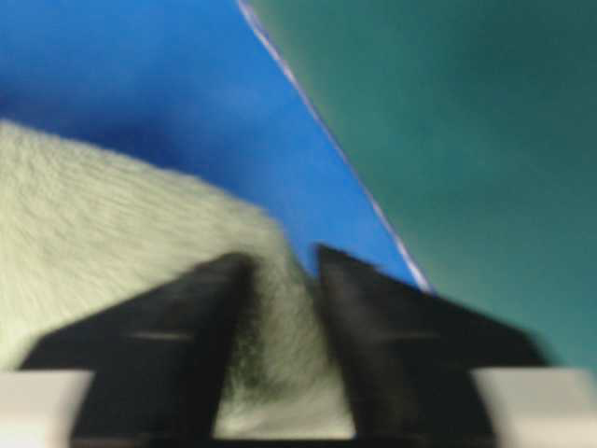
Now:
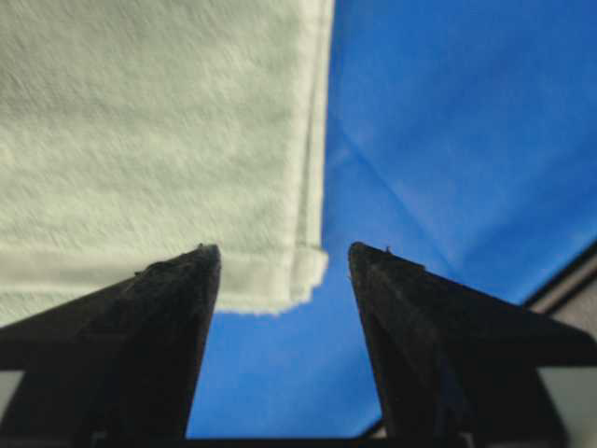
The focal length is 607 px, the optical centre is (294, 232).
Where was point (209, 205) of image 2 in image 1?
out of view
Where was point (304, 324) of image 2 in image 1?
out of view
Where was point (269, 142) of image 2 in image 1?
out of view
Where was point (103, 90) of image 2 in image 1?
out of view
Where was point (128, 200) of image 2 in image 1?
out of view
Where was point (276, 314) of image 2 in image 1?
out of view
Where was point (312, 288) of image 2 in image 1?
out of view
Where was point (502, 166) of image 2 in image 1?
out of view
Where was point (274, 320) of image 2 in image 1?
out of view
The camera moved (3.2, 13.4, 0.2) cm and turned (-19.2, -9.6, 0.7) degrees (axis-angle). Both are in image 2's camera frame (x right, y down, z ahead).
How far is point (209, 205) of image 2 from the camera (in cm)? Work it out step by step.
In image 1: out of view, so can't triangulate
Depth ≈ 26.9 cm
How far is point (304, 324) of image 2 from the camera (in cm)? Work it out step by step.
In image 1: out of view, so can't triangulate
Depth ≈ 30.4 cm
